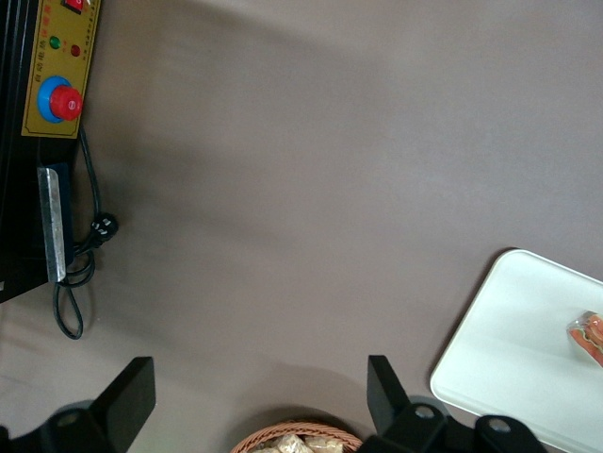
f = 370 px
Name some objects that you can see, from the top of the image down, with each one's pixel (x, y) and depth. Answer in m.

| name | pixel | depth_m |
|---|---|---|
| white tray | [513, 354] | 0.535 |
| brown wicker basket | [285, 427] | 0.537 |

